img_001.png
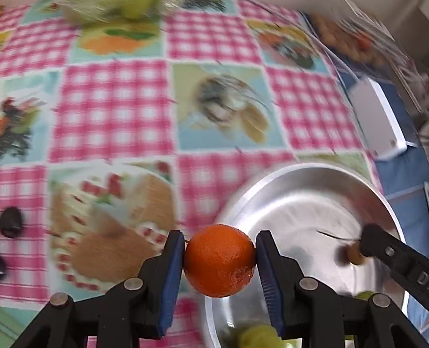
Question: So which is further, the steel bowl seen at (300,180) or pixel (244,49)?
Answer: pixel (244,49)

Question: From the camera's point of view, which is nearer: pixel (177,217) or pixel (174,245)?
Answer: pixel (174,245)

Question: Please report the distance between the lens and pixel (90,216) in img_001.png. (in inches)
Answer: approx. 7.4 in

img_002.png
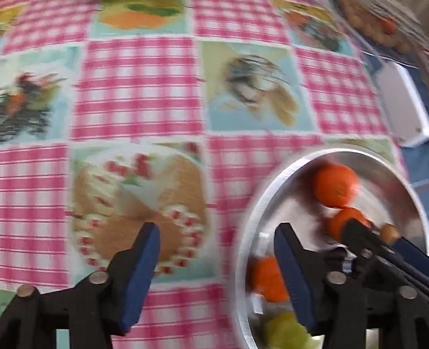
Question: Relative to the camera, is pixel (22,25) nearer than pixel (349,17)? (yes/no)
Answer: yes

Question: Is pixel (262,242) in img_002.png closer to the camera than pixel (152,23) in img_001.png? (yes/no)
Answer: yes

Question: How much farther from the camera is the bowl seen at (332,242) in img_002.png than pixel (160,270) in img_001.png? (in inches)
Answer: 5.3 in

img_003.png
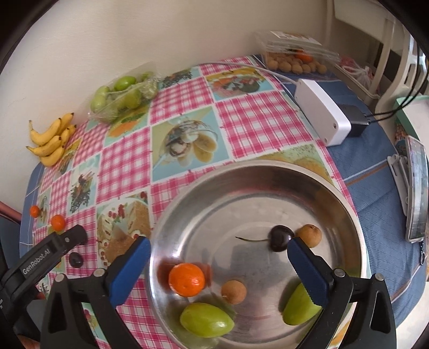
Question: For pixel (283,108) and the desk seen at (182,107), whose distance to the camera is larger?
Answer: the desk seen at (182,107)

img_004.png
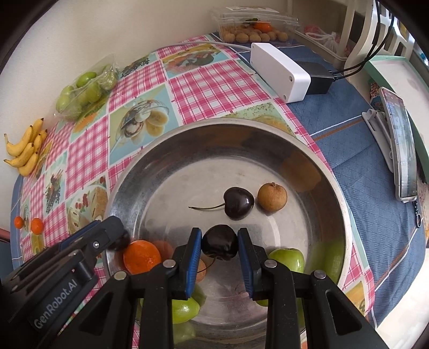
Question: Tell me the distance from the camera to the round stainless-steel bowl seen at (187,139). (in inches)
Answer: approx. 6.2 in

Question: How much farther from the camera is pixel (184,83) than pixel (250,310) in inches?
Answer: approx. 3.8 in

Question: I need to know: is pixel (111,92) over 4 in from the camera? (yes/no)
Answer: yes

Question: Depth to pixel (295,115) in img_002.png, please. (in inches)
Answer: approx. 10.0 in

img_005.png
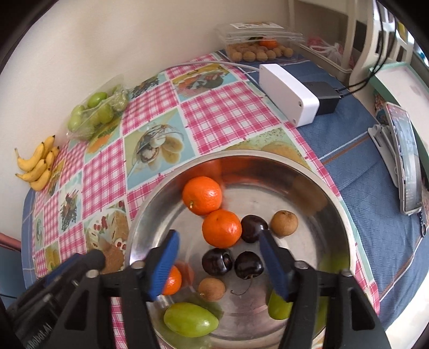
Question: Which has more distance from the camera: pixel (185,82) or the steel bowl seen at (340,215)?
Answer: pixel (185,82)

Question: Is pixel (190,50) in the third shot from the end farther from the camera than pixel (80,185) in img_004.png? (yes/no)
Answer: yes

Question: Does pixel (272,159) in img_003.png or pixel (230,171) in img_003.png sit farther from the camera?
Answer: pixel (272,159) in img_003.png

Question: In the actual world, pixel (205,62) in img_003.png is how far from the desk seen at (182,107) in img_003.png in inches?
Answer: approx. 7.7 in

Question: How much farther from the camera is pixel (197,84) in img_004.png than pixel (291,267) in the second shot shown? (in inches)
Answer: 4.8 in

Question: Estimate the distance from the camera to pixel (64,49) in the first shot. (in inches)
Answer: approx. 9.5 in

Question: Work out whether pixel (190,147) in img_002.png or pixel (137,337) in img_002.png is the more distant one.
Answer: pixel (190,147) in img_002.png

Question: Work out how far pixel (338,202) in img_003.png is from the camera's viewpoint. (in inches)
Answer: approx. 5.5 in

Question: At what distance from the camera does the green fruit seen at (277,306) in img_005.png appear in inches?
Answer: approx. 4.3 in

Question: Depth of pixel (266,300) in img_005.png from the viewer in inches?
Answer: approx. 5.4 in

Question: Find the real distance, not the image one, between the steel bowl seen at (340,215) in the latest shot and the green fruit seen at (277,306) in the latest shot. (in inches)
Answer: approx. 3.9 in

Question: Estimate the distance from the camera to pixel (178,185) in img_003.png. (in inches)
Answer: approx. 8.4 in

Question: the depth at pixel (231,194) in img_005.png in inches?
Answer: approx. 7.2 in

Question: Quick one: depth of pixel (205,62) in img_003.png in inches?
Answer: approx. 13.3 in

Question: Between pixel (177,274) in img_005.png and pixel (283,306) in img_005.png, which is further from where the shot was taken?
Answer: pixel (177,274) in img_005.png

